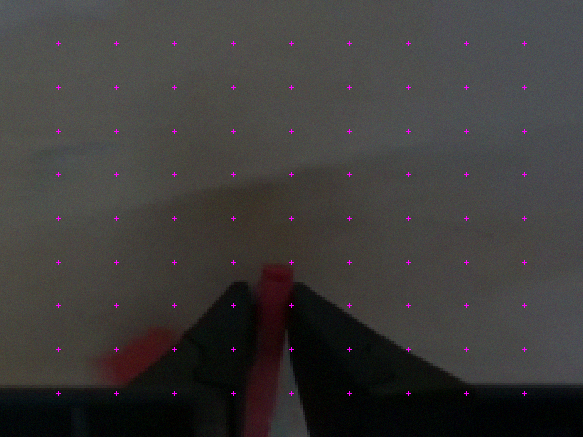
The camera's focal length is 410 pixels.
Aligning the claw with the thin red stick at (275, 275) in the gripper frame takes 0 cm to the right and 1 cm up.
